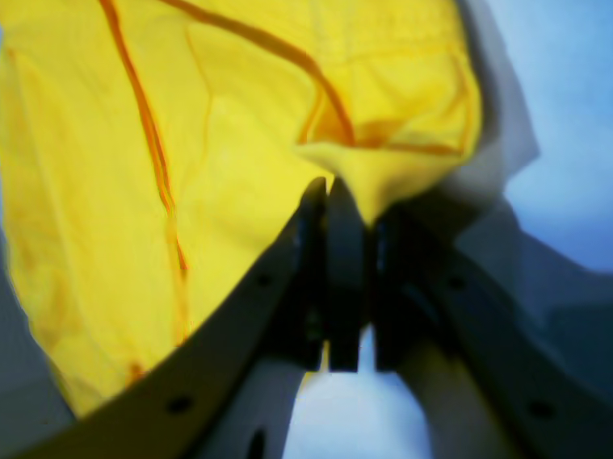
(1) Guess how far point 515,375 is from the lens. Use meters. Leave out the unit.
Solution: 0.06
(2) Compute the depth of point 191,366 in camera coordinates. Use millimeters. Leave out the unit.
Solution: 66
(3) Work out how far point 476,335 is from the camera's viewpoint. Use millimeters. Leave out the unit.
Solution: 66
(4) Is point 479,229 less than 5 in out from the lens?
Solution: yes
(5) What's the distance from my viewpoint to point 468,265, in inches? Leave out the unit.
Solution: 3
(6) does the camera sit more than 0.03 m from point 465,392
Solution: yes
